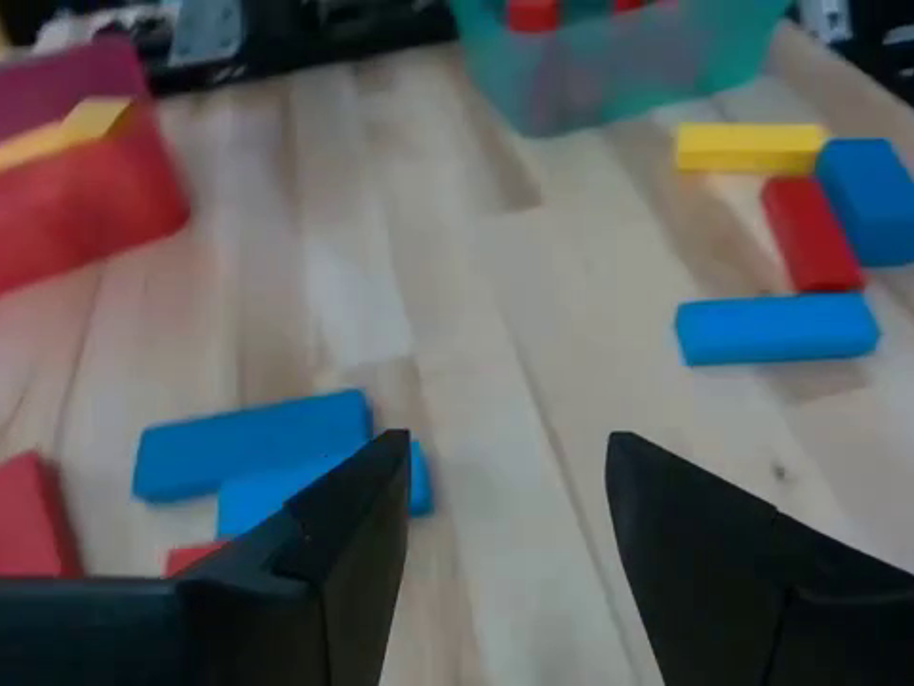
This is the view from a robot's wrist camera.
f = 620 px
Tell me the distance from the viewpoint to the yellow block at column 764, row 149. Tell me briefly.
Maybe 12.8in.
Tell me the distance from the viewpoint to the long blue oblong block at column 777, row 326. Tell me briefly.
Maybe 9.8in.
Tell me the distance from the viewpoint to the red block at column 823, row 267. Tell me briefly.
Maybe 10.5in.
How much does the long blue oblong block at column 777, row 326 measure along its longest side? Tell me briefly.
It's about 3.1in long.
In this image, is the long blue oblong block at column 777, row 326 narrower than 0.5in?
no
